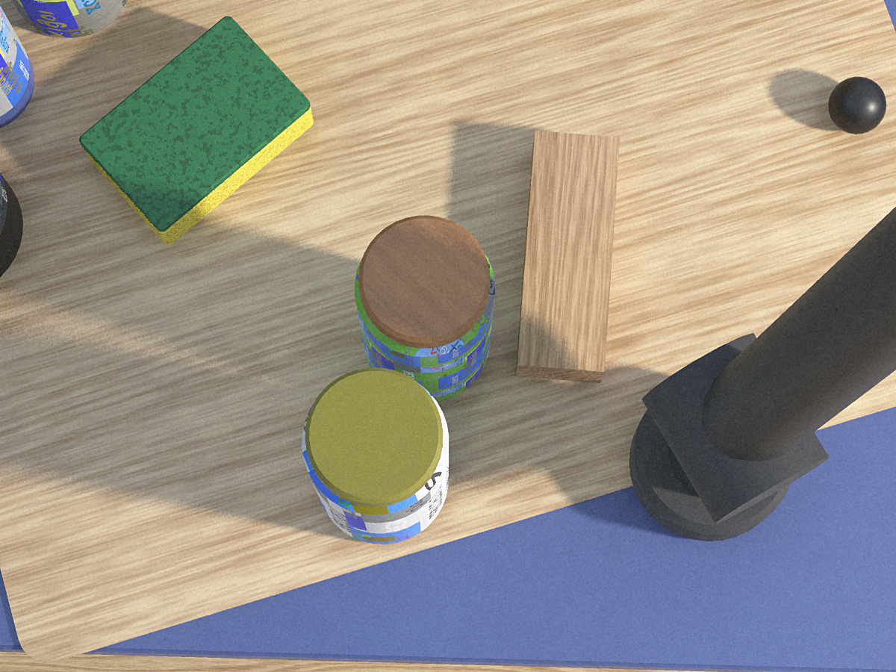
I want to know how far the ball at pixel (857, 105) is from the camera. Answer in a sentence. Seen from the camera, the ball at pixel (857, 105) lies at a depth of 105.5 centimetres.
Depth to the block at pixel (567, 257), please. Answer in a sentence. From where the picture was taken, the block at pixel (567, 257) is about 103.7 centimetres away.
How far does the camera sit from the spot at (345, 107)? Tell me briefly. The depth of the spot at (345, 107) is 108.5 centimetres.
Guess how far the sponge at pixel (198, 130) is from the lens. Answer in a sentence. The distance between the lens and the sponge at pixel (198, 130) is 104.8 centimetres.
From this vantage point, how far off is the jar at pixel (378, 455)? Answer in a sentence. The range from the camera to the jar at pixel (378, 455) is 90.4 centimetres.
How distant is the ball at pixel (857, 105) from the jar at pixel (378, 455)? Answer in a sentence. Measured in 3D, the distance from the jar at pixel (378, 455) to the ball at pixel (857, 105) is 33.6 centimetres.
Which is the more faraway one, the spot at (449, 226) or the spot at (547, 62)? Answer in a sentence. Seen from the camera, of the spot at (449, 226) and the spot at (547, 62) the further one is the spot at (547, 62).
